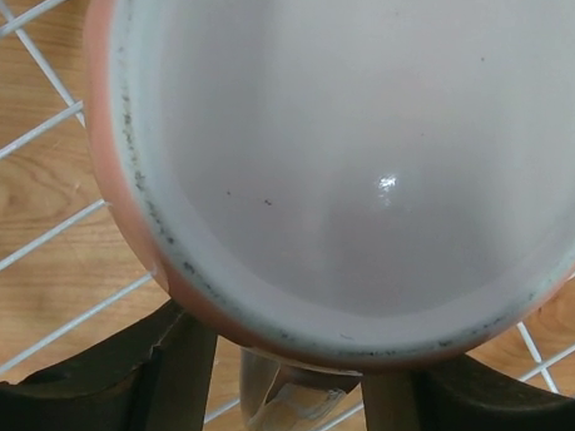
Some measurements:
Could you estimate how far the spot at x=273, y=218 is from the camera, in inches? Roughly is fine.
It's 3 in away.
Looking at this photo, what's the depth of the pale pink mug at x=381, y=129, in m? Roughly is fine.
Looks like 0.08 m.
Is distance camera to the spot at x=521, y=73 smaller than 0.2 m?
Yes.
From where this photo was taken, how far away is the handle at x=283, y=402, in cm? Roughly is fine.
It's 12 cm away.
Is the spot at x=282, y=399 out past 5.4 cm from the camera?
Yes.
